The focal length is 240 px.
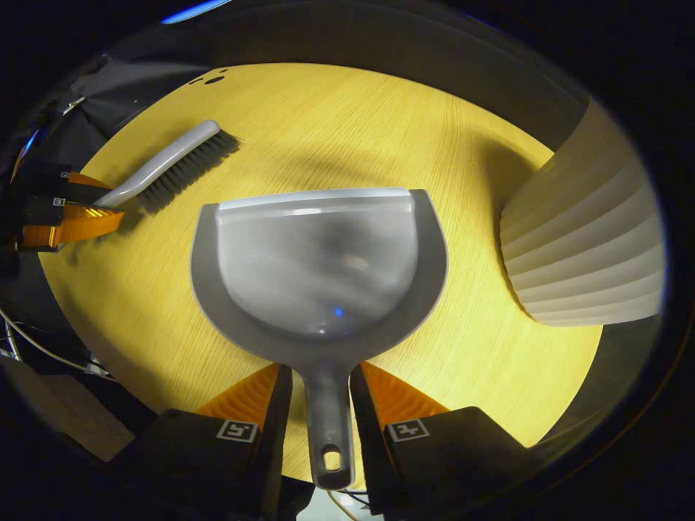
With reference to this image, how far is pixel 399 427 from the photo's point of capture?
6.1cm

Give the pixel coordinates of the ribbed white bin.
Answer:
(583, 253)

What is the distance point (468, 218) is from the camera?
212 millimetres

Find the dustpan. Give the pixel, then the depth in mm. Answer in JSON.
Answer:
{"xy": [319, 272], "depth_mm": 166}

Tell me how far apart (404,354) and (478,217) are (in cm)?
17.2

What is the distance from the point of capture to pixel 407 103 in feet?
0.864

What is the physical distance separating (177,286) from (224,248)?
0.069m

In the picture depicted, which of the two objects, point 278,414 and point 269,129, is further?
point 269,129

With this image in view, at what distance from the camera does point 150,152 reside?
197 mm

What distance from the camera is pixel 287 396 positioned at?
0.343ft

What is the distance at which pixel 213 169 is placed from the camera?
195 mm

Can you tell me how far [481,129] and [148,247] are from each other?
48.8 centimetres

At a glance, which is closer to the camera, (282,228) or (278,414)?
(278,414)

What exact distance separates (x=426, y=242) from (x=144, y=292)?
10.26 inches

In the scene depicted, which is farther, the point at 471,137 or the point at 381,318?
the point at 471,137

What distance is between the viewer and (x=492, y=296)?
19.4cm

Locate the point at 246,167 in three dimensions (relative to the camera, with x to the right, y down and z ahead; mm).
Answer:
(-98, -107, 199)

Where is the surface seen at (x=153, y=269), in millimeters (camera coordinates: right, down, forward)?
(-184, 9, 165)

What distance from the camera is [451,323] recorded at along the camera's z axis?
0.181m
